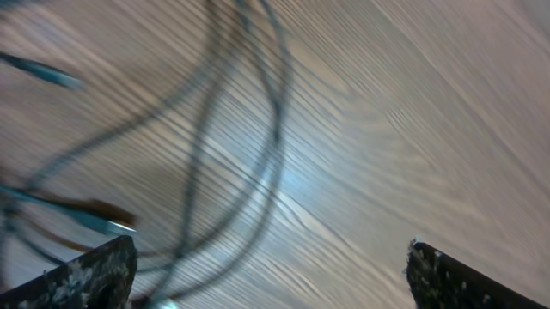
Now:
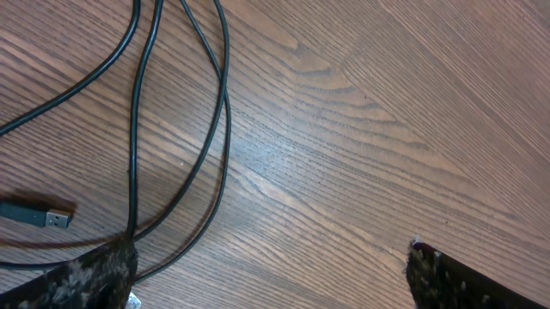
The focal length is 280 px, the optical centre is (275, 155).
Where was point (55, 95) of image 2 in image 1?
[133, 117]
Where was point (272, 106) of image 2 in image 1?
[321, 144]
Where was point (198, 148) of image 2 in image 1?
[250, 177]
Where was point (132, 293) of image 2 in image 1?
[173, 307]
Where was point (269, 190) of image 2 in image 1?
[310, 223]
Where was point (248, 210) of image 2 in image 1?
[288, 240]
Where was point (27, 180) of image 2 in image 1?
[99, 192]
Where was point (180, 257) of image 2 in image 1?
[223, 279]
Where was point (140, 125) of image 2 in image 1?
[202, 151]
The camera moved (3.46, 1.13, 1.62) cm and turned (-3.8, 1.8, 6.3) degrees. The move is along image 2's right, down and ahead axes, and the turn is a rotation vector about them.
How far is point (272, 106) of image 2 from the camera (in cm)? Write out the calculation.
Same point in image 1: (321, 144)
Lens distortion: small
Without the rotation = (321, 144) rotated by (3.8, -1.8, -6.3) degrees = (310, 121)
Parallax in x = 310 - 272 = 38 px
Pixels from centre = 310 - 275 = 35 px
Depth = (focal length * move right - pixels from centre * move ahead) / parallax = (280 * 3.46 - 35 * 1.62) / 38 = (968.8 - 56.7) / 38 = 912.1 / 38 = 24.0 cm
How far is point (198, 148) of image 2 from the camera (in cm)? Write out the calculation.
Same point in image 1: (250, 177)
Lens distortion: small
Without the rotation = (250, 177) rotated by (3.8, -1.8, -6.3) degrees = (243, 162)
Parallax in x = 243 - 198 = 45 px
Pixels from centre = 243 - 275 = -32 px
Depth = (focal length * move right - pixels from centre * move ahead) / parallax = (280 * 3.46 - (-32) * 1.62) / 45 = (968.8 - (-51.84)) / 45 = 1020.64 / 45 = 22.7 cm
